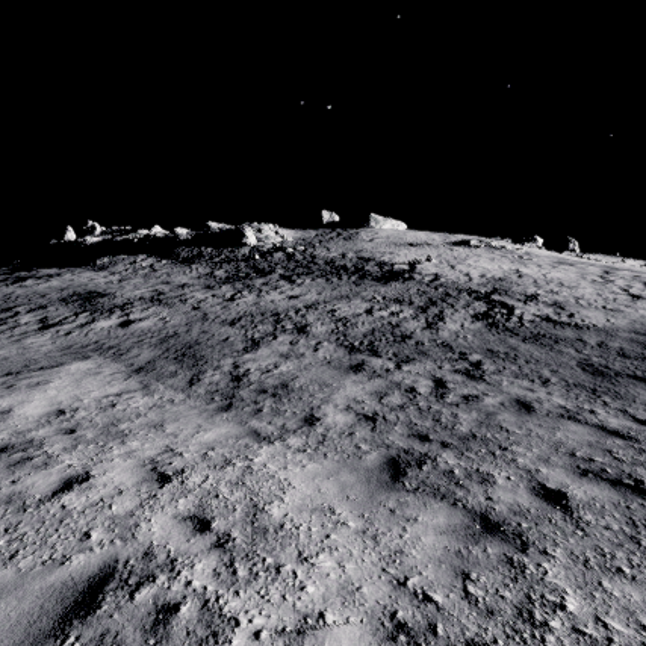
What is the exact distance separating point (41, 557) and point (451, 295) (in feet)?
68.0

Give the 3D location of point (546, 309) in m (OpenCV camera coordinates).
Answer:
(8.69, -0.49, 19.60)

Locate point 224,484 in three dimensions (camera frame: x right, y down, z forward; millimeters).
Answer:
(-1244, 2036, 5917)

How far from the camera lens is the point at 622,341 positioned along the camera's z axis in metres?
15.2

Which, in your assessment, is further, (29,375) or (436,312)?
(436,312)

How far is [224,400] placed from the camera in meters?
10.2

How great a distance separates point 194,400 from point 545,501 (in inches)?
278

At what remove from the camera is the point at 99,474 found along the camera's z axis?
6.02m

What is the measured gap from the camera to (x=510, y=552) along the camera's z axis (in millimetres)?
4698

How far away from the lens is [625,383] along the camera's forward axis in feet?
37.3

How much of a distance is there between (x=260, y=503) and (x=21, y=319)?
61.3 ft

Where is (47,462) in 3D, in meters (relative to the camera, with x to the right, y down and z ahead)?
(-3.82, 1.93, 6.38)

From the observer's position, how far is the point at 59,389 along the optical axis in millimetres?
10372

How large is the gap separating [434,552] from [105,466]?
434 cm

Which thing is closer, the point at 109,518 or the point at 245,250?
the point at 109,518

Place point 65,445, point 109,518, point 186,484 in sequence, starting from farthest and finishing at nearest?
point 65,445, point 186,484, point 109,518

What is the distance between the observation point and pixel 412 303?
2134 centimetres

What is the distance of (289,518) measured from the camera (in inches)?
205

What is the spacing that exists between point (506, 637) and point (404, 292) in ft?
68.1

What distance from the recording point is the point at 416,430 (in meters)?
8.23

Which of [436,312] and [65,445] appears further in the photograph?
[436,312]

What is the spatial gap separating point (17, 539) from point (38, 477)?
1.56m

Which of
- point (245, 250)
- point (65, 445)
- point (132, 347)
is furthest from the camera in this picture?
point (245, 250)
